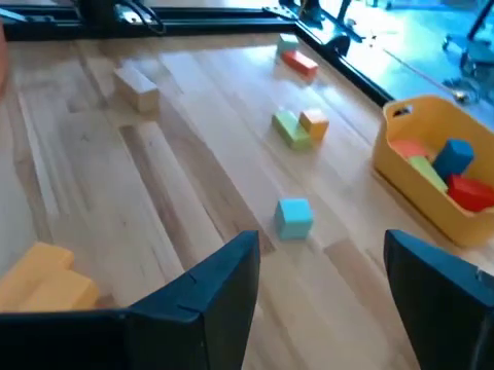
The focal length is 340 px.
On which side of the teal cube located at (293, 215) does the gripper appear in the picture, right or left?
A: right
B: left
=> A
Would 10 cm of travel straight ahead put the fingertips short of the teal cube located at (293, 215)?
A: No
B: Yes
=> B
gripper stays still: does the red block located at (471, 193) need to go right to line up with it?
A: No
B: Yes
=> A
Does the gripper undershoot the red block located at (471, 193) with its fingertips when it advances 70 cm in its pointing direction?
A: Yes
B: No
=> B
